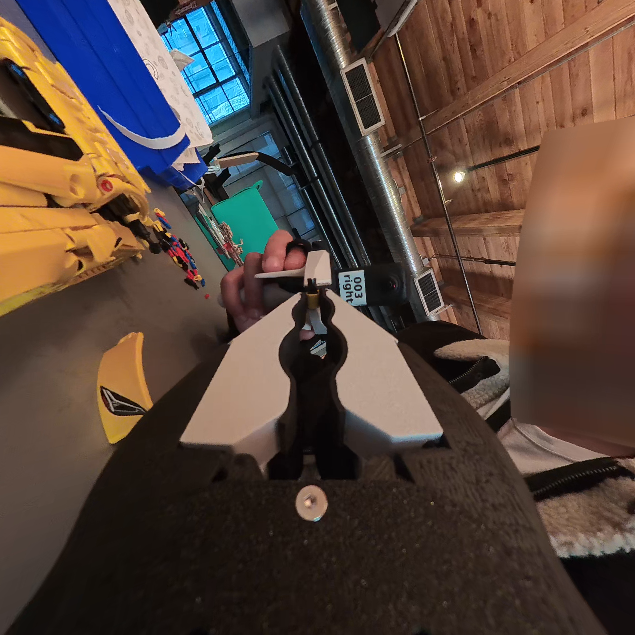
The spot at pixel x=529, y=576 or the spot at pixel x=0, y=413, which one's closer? the spot at pixel x=529, y=576
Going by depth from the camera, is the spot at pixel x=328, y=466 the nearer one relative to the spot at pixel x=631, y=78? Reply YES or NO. YES
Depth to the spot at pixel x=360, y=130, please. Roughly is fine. 3.2 m
